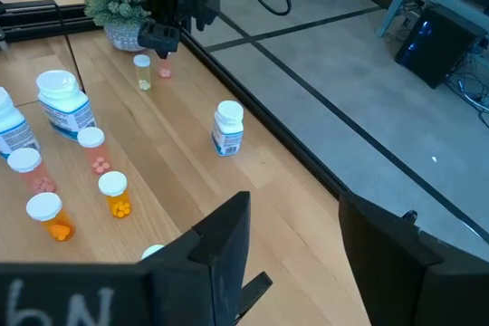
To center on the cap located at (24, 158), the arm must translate left.
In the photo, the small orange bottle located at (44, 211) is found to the left of the gripper.
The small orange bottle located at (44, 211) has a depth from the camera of 26.6 cm.
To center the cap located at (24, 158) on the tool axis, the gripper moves 25.7 cm left and 4.5 cm down.
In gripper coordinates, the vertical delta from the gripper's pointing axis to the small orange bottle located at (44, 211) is 8.1 cm down.
